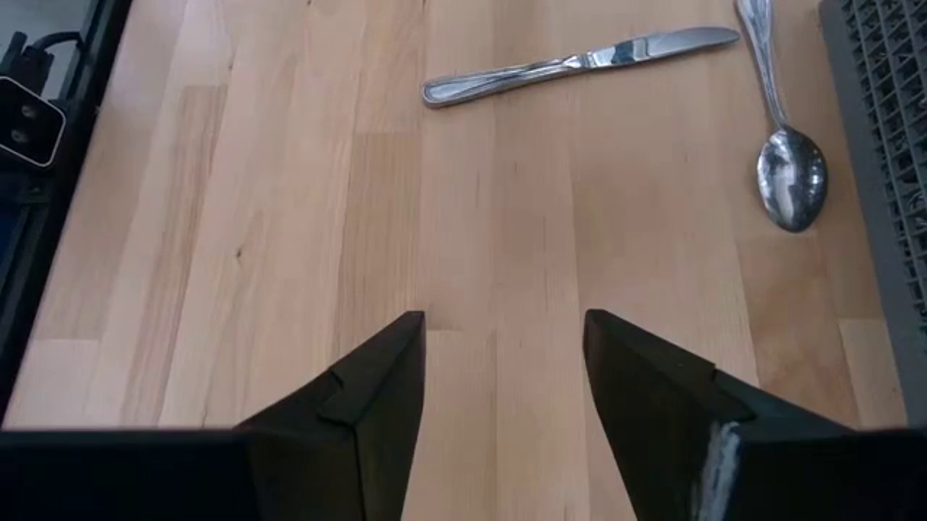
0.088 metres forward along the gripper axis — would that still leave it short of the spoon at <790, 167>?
yes

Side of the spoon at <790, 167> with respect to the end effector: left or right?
right

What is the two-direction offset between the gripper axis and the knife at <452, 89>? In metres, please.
left: 0.018 metres; up: 0.051 metres

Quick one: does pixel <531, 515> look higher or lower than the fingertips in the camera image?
lower

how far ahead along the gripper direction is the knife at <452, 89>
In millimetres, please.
238 millimetres

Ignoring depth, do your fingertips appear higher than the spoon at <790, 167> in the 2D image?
no

